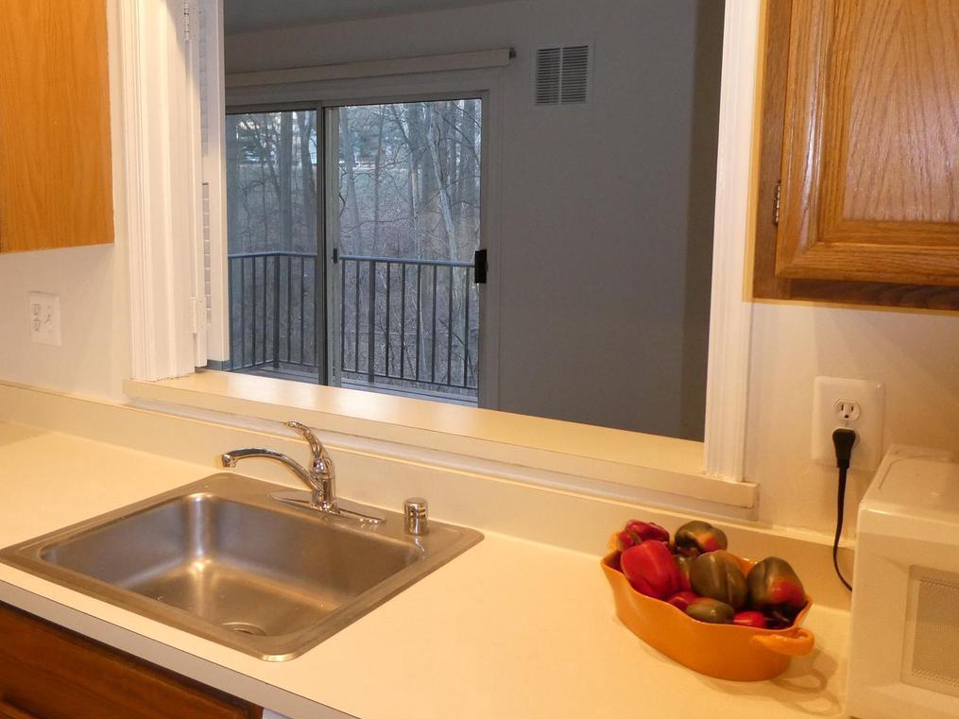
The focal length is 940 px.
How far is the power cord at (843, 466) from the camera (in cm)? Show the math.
Endpoints: (844, 427), (844, 588)
Physical size ≈ 22.5 cm
Size in the image = 588 - 427 = 161 px
Depth = focal length · physical size / size in the image = 940 · 22.5 / 161 = 131.4 cm
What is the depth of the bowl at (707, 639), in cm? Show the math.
Endpoints: (604, 578), (815, 642)
Physical size ≈ 29.6 cm
Size in the image = √((815 - 604)² + (642 - 578)²) = 220 px
Depth = focal length · physical size / size in the image = 940 · 29.6 / 220 = 126.5 cm
